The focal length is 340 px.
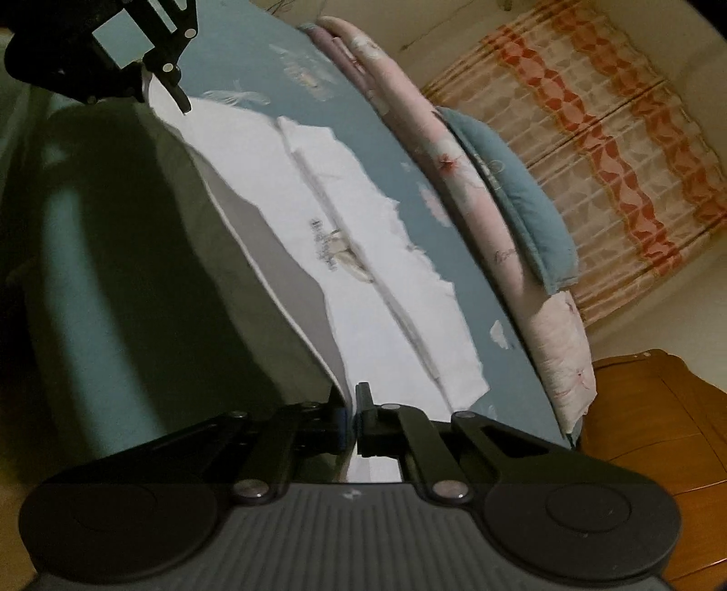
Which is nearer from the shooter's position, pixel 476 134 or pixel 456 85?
pixel 476 134

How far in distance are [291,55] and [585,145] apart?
2.202m

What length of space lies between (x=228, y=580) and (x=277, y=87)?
64.8cm

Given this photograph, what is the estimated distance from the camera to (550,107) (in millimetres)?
1851

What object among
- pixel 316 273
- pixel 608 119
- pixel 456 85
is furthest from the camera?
pixel 456 85

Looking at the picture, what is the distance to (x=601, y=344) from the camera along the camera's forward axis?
2007 millimetres

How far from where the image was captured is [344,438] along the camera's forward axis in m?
0.092

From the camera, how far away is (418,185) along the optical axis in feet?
2.766

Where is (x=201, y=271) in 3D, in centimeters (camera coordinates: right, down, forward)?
(-10.3, -2.9, 21.4)

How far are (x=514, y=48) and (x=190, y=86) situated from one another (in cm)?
280.0

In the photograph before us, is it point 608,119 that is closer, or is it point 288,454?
point 288,454

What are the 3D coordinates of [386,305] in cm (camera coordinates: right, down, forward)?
(3.8, -1.0, 38.2)

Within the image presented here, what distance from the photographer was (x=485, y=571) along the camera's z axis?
35mm

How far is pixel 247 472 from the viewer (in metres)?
0.061

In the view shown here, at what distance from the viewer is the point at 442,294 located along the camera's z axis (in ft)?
1.754

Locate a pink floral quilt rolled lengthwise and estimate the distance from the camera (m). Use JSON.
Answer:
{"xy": [459, 181], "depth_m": 0.927}

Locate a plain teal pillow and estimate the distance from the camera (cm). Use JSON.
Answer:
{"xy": [522, 200], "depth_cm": 87.7}

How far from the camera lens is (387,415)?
9.7 centimetres

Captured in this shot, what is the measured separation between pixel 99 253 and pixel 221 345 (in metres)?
0.098
